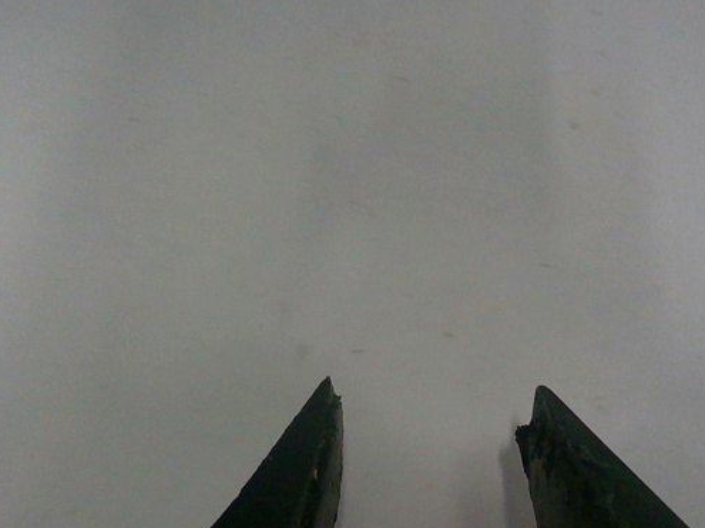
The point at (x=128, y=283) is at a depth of 142 millimeters.
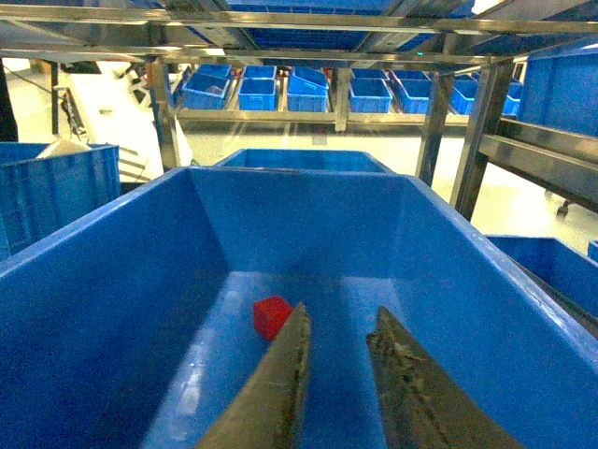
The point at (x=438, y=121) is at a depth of 876 millimeters.
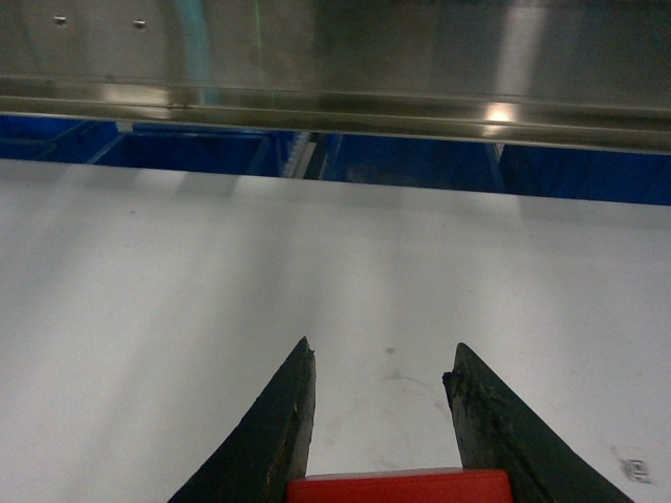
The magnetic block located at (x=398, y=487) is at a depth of 67 millimeters.
